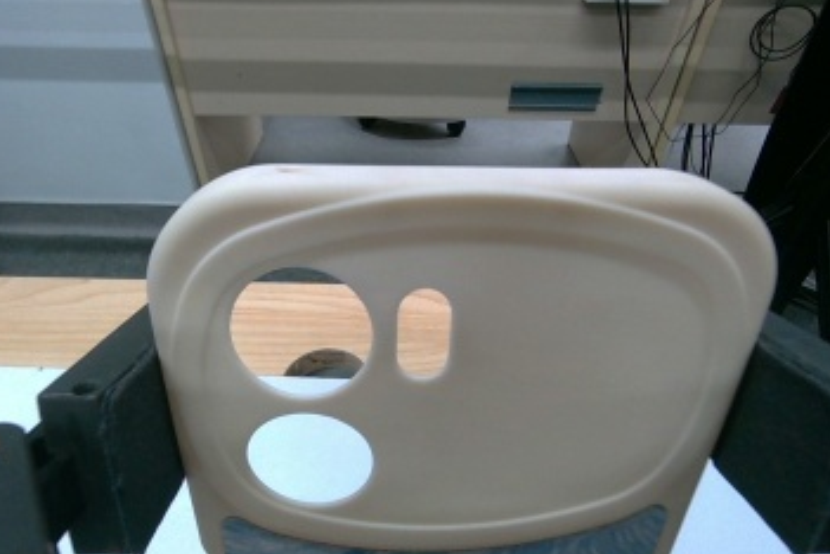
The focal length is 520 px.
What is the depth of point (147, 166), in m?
1.35
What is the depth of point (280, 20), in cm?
113.2
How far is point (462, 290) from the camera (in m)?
0.07
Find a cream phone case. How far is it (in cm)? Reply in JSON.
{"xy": [511, 346], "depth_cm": 6.9}
